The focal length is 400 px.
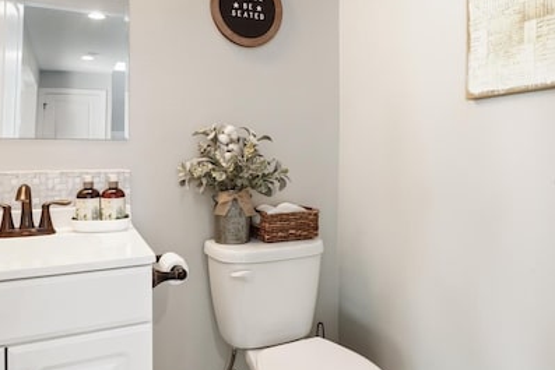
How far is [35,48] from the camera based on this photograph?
129 cm

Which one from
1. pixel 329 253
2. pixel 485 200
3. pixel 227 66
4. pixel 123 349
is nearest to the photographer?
pixel 123 349

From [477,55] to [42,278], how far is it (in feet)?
4.26

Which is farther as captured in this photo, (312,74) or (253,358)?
(312,74)

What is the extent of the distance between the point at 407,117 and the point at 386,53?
28 cm

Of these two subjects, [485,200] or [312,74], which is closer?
[485,200]

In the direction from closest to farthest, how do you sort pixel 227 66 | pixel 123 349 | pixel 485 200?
pixel 123 349
pixel 485 200
pixel 227 66

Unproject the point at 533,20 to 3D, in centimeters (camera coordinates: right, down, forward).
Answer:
(65, -42, 105)

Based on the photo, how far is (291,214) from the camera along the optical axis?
1.54 m

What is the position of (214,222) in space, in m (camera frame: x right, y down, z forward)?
(-0.25, 0.14, 1.59)

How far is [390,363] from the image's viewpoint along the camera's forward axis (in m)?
1.62

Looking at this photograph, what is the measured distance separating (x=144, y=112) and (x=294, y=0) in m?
0.82

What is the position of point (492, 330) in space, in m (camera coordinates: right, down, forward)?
(0.61, 0.41, 1.25)

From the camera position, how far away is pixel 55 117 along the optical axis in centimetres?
132

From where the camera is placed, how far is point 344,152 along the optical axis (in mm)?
1818

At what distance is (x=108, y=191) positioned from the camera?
1.33 meters

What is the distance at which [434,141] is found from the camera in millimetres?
1389

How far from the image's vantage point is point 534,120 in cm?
110

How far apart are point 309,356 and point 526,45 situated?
43.3 inches

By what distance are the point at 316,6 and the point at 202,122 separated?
749 millimetres

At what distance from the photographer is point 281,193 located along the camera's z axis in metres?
1.74

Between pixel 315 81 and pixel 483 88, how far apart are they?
2.43 feet

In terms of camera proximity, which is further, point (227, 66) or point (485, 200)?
point (227, 66)
